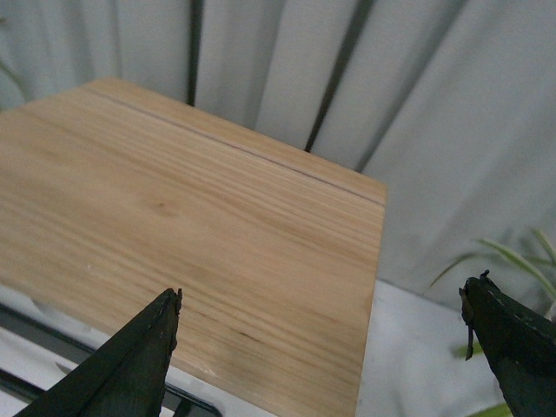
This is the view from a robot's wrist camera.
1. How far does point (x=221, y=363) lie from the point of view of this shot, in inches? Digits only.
7.3
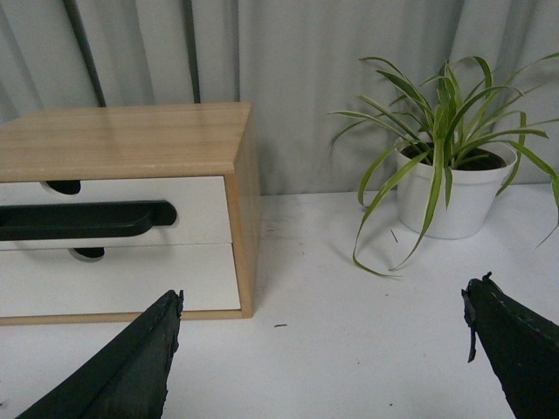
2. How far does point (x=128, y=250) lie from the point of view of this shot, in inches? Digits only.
15.0
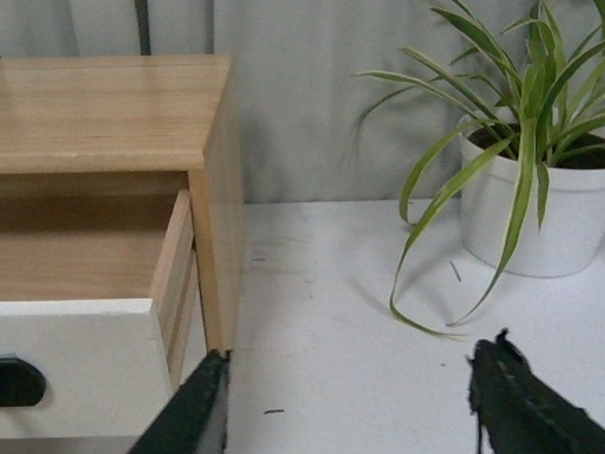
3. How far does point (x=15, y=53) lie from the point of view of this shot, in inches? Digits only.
23.3
